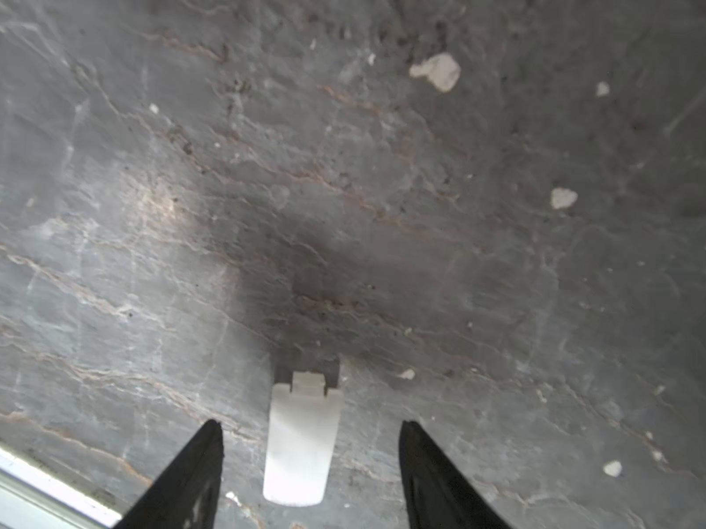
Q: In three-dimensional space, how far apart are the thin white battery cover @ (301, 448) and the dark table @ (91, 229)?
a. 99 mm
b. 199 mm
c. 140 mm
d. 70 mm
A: a.
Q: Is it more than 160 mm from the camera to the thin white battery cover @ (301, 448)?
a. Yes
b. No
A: b.
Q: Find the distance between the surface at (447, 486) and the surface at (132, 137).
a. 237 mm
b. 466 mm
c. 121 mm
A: c.
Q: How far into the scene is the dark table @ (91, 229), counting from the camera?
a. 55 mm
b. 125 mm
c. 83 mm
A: c.
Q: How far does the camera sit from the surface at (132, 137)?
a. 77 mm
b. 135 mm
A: a.
